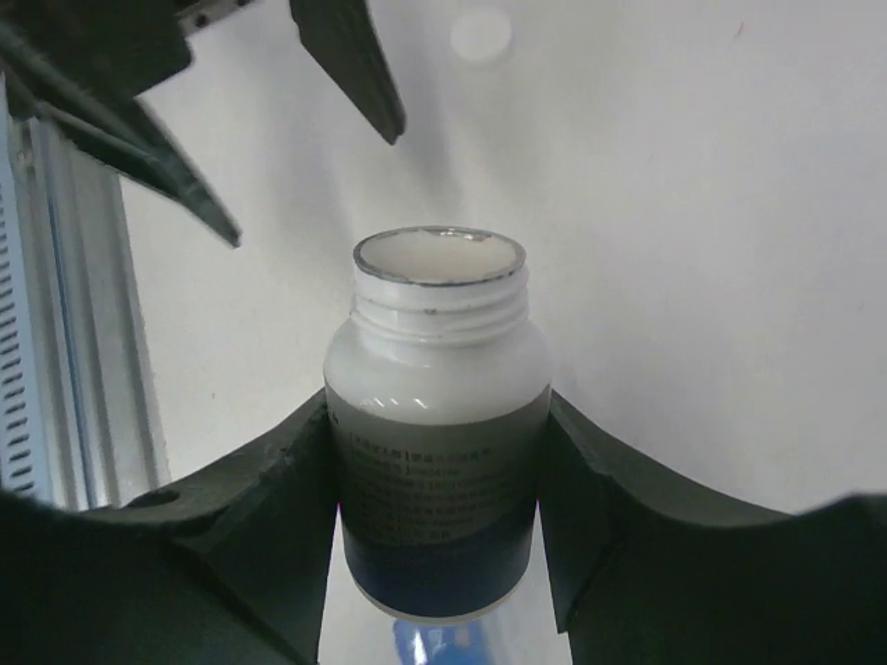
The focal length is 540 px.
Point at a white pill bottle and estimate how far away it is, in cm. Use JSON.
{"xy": [438, 363], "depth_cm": 10.1}
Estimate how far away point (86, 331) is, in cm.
36.8
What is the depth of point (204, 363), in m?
0.34
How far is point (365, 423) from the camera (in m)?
0.10
